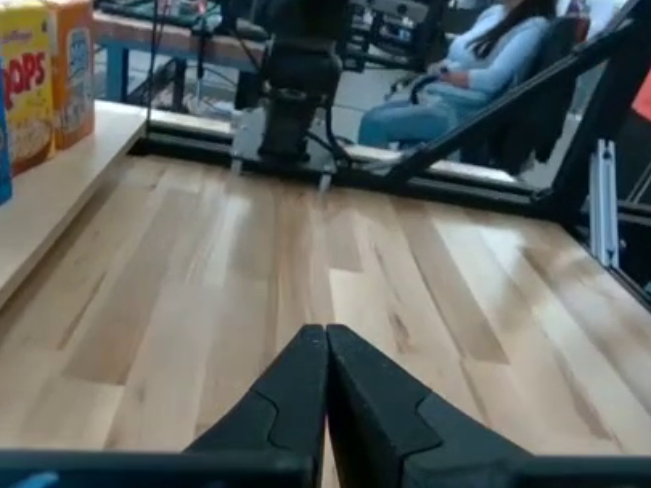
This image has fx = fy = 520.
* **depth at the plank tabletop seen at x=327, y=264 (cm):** 46.6
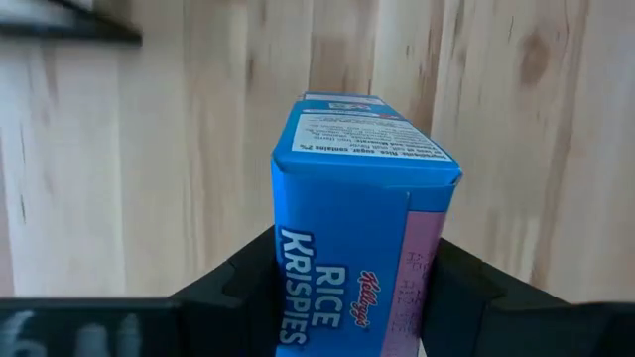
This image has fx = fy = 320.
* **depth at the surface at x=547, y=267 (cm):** 22.8
